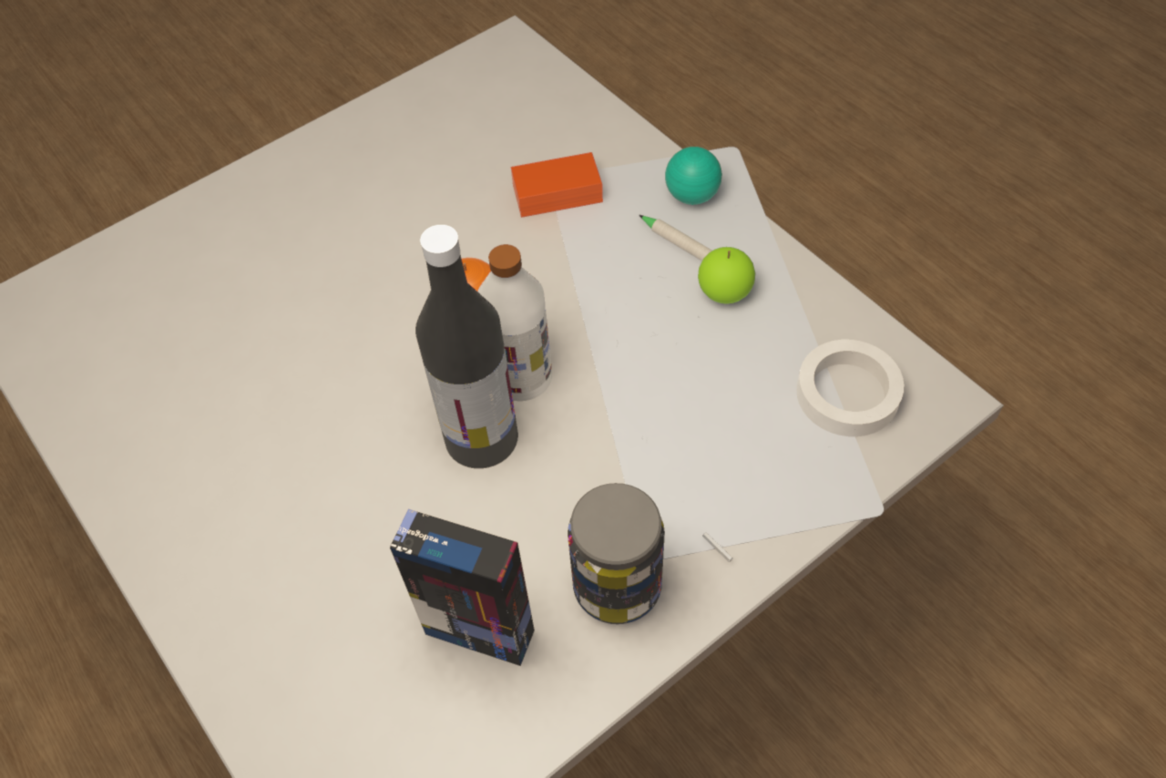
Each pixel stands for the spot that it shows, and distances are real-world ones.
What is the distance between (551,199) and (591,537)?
507 millimetres

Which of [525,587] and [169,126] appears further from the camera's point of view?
[169,126]

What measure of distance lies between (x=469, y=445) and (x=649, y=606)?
0.234m

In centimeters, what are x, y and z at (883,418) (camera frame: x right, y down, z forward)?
(30.0, 3.0, 108.7)

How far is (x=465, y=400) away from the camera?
995 millimetres

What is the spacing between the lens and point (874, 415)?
42.82 inches

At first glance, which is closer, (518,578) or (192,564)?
(518,578)

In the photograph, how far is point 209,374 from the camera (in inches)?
46.33

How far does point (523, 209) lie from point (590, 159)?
0.101 m

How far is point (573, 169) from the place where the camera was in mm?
1285

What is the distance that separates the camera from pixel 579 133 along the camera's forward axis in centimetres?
136.9

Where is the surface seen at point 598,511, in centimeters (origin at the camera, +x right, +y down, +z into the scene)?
(1.4, 10.4, 92.1)

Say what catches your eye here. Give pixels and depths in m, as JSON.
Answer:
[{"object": "box", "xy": [465, 586], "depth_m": 0.863}]

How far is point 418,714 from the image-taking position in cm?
95.9

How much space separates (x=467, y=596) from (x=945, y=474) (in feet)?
3.648

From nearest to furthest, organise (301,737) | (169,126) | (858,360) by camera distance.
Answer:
1. (301,737)
2. (858,360)
3. (169,126)

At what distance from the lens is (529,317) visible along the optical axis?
103.6 cm

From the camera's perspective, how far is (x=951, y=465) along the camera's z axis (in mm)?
1768
